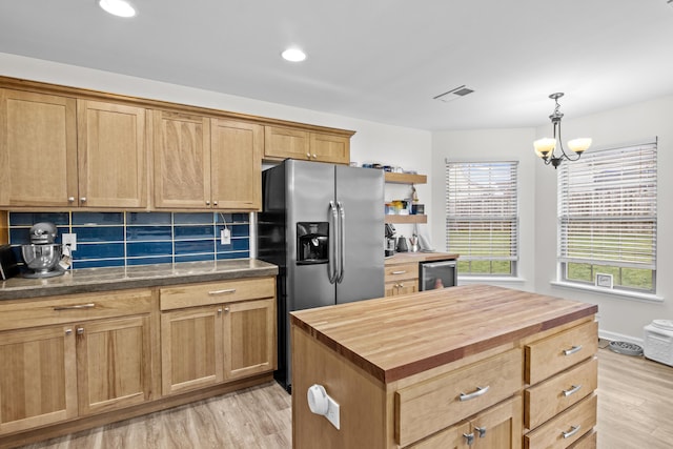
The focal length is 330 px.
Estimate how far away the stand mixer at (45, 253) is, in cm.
225.0
